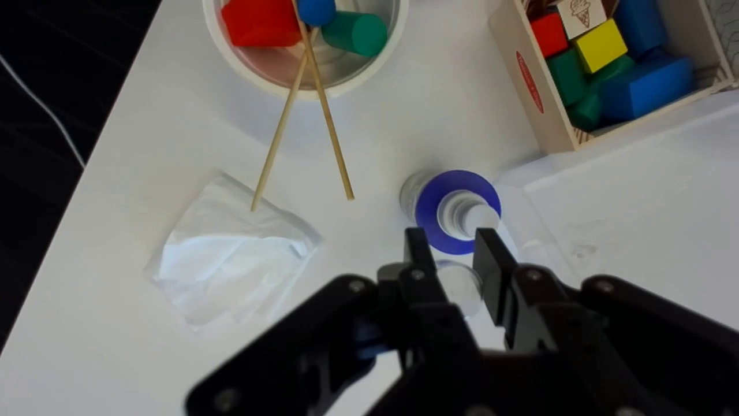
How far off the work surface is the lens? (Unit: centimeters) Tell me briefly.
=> The camera is at 38.8cm.
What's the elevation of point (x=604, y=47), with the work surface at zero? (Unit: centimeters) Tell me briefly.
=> Its height is 4.1cm.
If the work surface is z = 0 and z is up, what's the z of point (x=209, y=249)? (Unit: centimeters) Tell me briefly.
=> It's 2.6cm up.
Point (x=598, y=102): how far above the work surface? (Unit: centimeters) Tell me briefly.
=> Its height is 2.6cm.
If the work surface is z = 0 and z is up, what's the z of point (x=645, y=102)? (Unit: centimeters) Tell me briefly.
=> Its height is 5.0cm.
